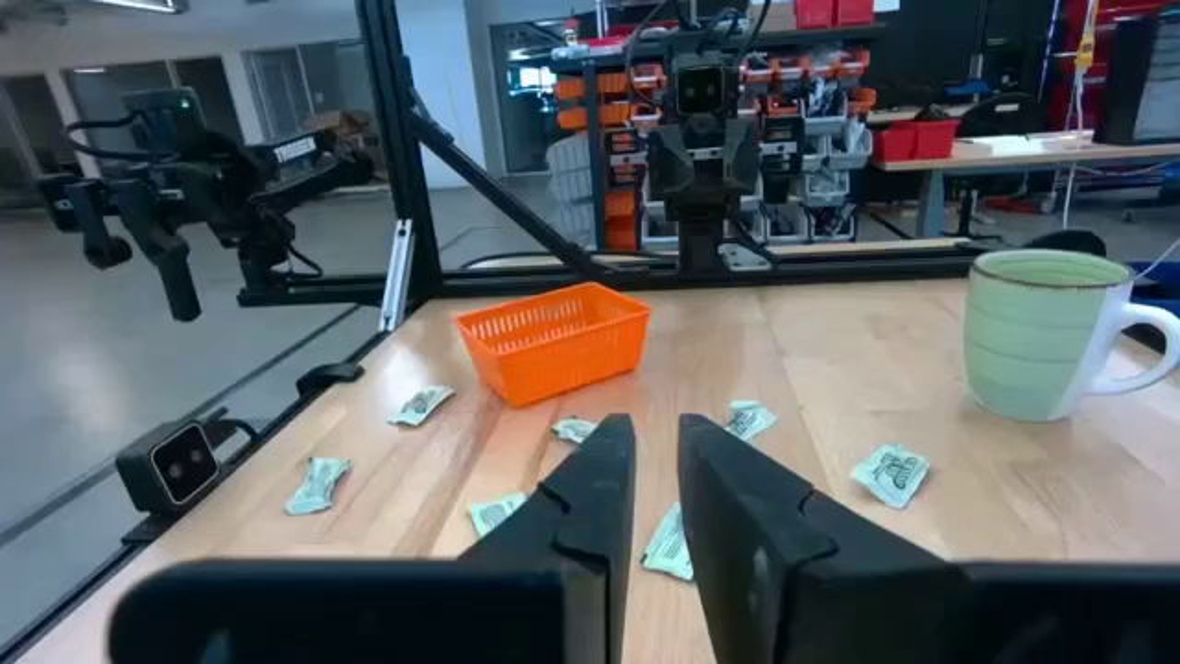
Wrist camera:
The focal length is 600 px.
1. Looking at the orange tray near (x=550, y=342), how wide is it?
approx. 15.3 cm
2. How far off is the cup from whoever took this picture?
approx. 36.8 cm
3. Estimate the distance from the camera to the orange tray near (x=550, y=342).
approx. 48.0 cm
